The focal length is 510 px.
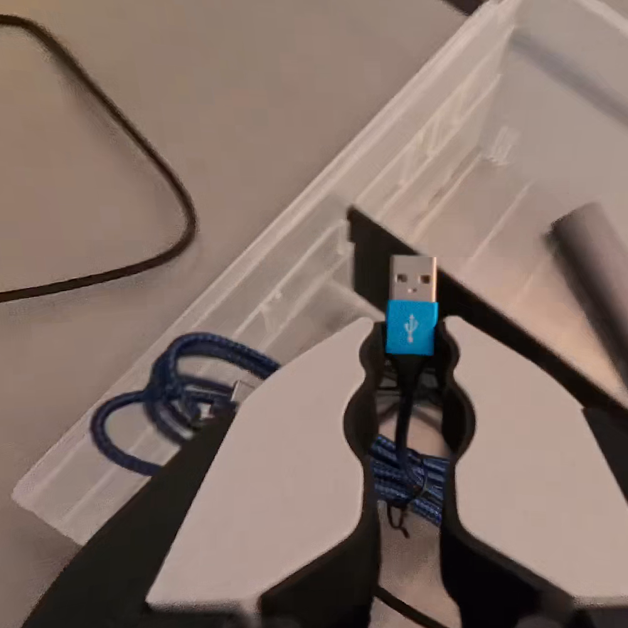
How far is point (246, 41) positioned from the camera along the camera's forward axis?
13.20 inches

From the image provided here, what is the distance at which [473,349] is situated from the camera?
0.11 meters

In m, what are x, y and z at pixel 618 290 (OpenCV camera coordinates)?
(0.170, -0.014, 0.252)

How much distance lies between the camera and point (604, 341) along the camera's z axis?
259 millimetres

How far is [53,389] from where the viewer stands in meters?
0.26

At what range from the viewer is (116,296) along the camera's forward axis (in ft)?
0.91

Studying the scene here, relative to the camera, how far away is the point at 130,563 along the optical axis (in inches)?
2.84

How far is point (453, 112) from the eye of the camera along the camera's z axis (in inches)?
9.31

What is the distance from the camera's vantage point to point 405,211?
26.0 cm

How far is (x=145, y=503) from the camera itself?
82 mm

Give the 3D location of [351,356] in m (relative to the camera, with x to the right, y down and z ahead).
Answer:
(0.010, 0.010, 0.111)

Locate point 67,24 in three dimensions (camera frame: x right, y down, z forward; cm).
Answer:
(-13.1, -16.1, 33.7)
